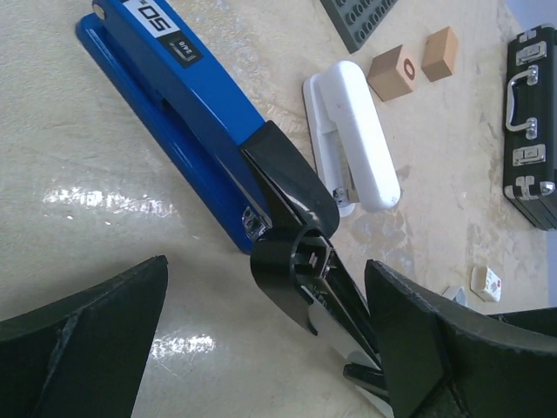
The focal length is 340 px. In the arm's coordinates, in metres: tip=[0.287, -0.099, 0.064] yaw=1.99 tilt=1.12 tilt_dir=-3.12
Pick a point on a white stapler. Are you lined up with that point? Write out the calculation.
White stapler: pixel (352, 131)
Going straight down, the gripper lands at: (265, 267)
Gap right in the picture ≈ 0.079 m
Gap up in the picture ≈ 0.086 m
Picture right, in the arm's axes = (cos(yaw), sin(yaw)) = (cos(1.99), sin(1.99)) = (-0.407, 0.913)
Picture up, in the arm's axes = (-sin(yaw), cos(yaw)) = (-0.913, -0.407)
Move = gap right × picture right + gap up × picture up = 0.079 × (-0.407, 0.913) + 0.086 × (-0.913, -0.407) = (-0.111, 0.037) m
New position = tip + move = (0.287, -0.099) + (-0.111, 0.037) = (0.176, -0.062) m
Distance to move = √((-0.111)² + 0.037²) = 0.117 m
Lined up (within 0.02 m)? 0.117 ≥ 0.02, so no
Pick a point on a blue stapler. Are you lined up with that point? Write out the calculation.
Blue stapler: pixel (165, 104)
Going straight down, the gripper lands at: (265, 267)
Gap right in the picture ≈ -0.034 m
Gap up in the picture ≈ 0.078 m
Picture right, in the arm's axes = (cos(yaw), sin(yaw)) = (cos(1.99), sin(1.99)) = (-0.407, 0.913)
Picture up, in the arm's axes = (-sin(yaw), cos(yaw)) = (-0.913, -0.407)
Move = gap right × picture right + gap up × picture up = -0.034 × (-0.407, 0.913) + 0.078 × (-0.913, -0.407) = (-0.057, -0.063) m
New position = tip + move = (0.287, -0.099) + (-0.057, -0.063) = (0.230, -0.162) m
Distance to move = √((-0.057)² + (-0.063)²) = 0.085 m
Lined up (within 0.02 m)? 0.085 ≥ 0.02, so no
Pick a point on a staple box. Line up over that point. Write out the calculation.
Staple box: pixel (486, 280)
Going straight down, the gripper lands at: (265, 267)
Gap right in the picture ≈ 0.368 m
Gap up in the picture ≈ -0.022 m
Picture right, in the arm's axes = (cos(yaw), sin(yaw)) = (cos(1.99), sin(1.99)) = (-0.407, 0.913)
Picture up, in the arm's axes = (-sin(yaw), cos(yaw)) = (-0.913, -0.407)
Move = gap right × picture right + gap up × picture up = 0.368 × (-0.407, 0.913) + (-0.022) × (-0.913, -0.407) = (-0.130, 0.345) m
New position = tip + move = (0.287, -0.099) + (-0.130, 0.345) = (0.157, 0.246) m
Distance to move = √((-0.130)² + 0.345²) = 0.369 m
Lined up to begin with (within 0.02 m)? 0.369 ≥ 0.02, so no
